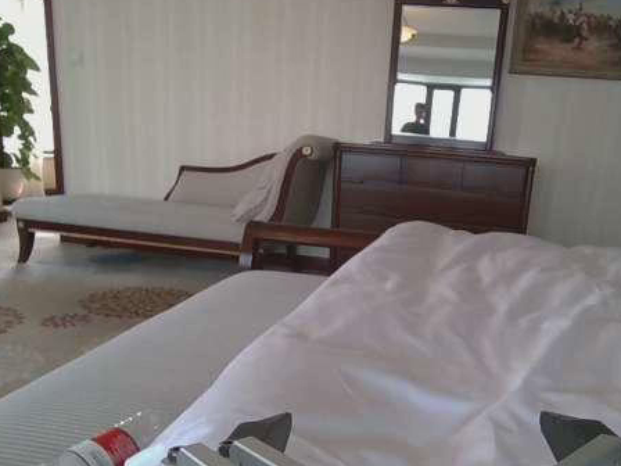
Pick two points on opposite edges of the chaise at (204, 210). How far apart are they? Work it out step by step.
Actual size ≈ 191.3 cm
Opposite edges: (19, 252), (325, 184)
Size in the image = √((325 - 19)² + (252 - 184)²) = 313 px
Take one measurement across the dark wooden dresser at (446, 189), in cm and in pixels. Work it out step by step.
Actual size ≈ 112.5 cm
Opposite edges: (335, 187), (530, 192)
Size in the image = √((530 - 335)² + (192 - 187)²) = 195 px
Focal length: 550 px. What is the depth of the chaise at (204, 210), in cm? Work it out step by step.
Distance = focal length × actual size / size in the image = 550 × 191.3 / 313 = 336.2 cm
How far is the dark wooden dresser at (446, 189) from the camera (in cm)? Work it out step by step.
Distance = focal length × actual size / size in the image = 550 × 112.5 / 195 = 317.3 cm
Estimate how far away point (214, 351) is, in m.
1.07
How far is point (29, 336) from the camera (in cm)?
220.4
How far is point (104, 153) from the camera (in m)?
3.83
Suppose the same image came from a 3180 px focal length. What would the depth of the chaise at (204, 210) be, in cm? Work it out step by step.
Distance = focal length × actual size / size in the image = 3180 × 191.3 / 313 = 1943.6 cm
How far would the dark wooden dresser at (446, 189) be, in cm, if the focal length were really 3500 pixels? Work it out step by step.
Distance = focal length × actual size / size in the image = 3500 × 112.5 / 195 = 2019.2 cm
